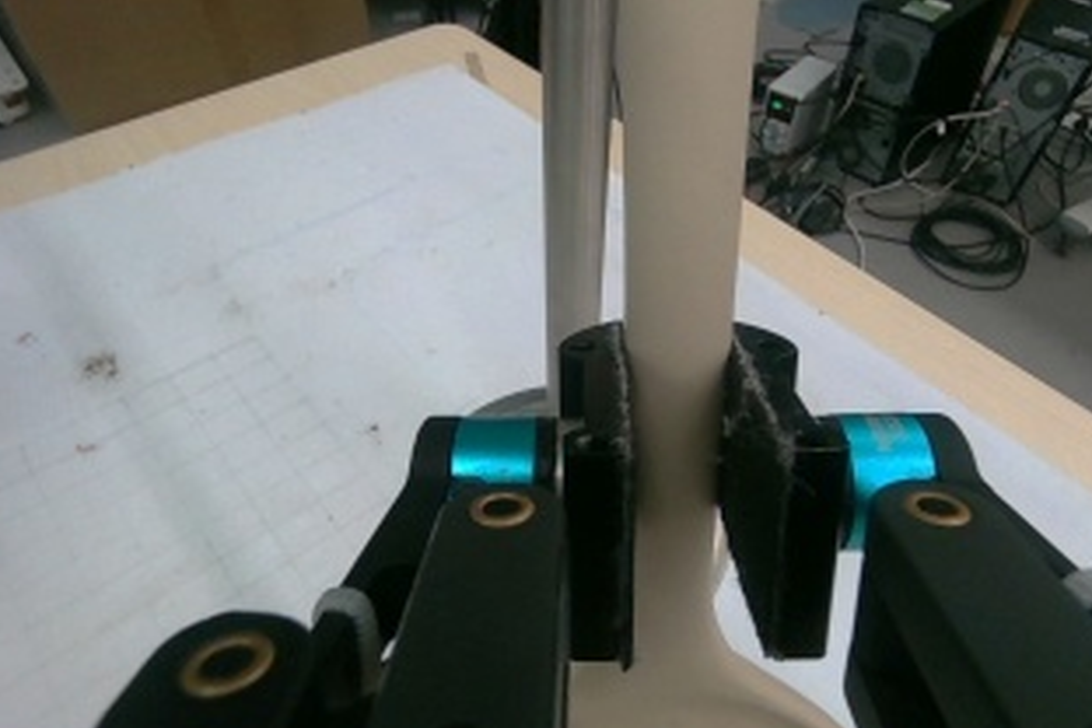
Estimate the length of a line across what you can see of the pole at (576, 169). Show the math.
Real span ~ 1.7 cm
Edges: (544, 169), (607, 169)
Span in pixels = 607 - 544 = 63 px
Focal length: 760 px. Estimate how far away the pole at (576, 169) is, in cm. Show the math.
Distance = focal length * real span / span in pixels = 760 * 1.7 / 63 = 20.5 cm
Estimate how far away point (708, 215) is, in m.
0.09
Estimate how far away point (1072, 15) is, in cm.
150.3
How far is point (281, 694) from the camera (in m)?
0.05
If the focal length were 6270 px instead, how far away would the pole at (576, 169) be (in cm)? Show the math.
Distance = focal length * real span / span in pixels = 6270 * 1.7 / 63 = 169.2 cm
